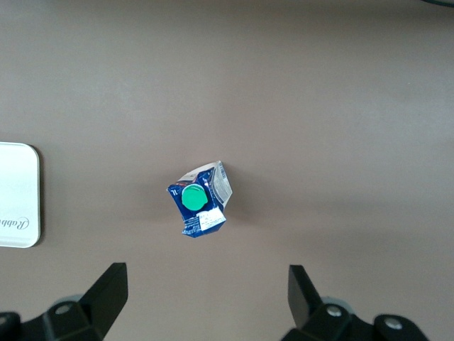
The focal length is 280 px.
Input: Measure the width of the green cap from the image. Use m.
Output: 0.033
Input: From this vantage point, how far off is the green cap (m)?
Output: 0.353
